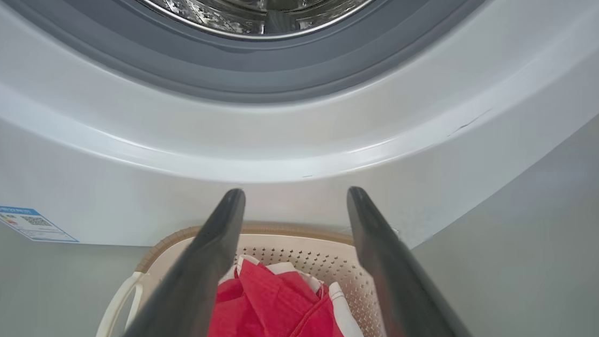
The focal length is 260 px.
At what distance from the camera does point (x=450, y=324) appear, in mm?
56 millimetres from the camera.

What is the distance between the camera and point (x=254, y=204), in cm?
It's 29.6 centimetres away.

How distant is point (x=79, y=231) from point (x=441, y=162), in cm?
roughly 45.4 centimetres

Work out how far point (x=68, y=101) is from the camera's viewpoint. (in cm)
18.1 centimetres.

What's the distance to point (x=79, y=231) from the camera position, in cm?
It's 35.1 centimetres away.

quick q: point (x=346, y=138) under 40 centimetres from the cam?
Yes

